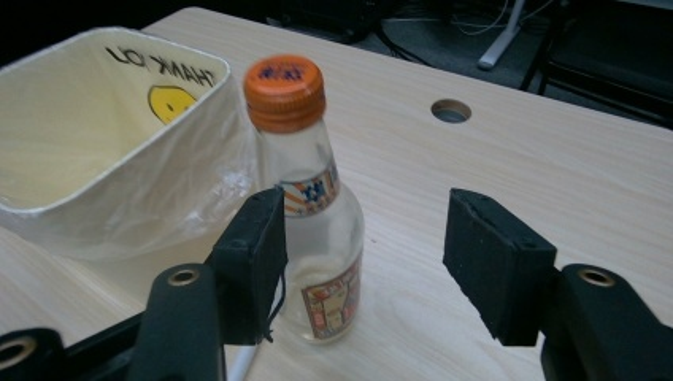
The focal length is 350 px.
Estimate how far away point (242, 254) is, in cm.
6.9
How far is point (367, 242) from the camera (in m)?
0.313
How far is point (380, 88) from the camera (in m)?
0.463
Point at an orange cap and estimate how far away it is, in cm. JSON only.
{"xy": [283, 86], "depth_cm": 11.0}
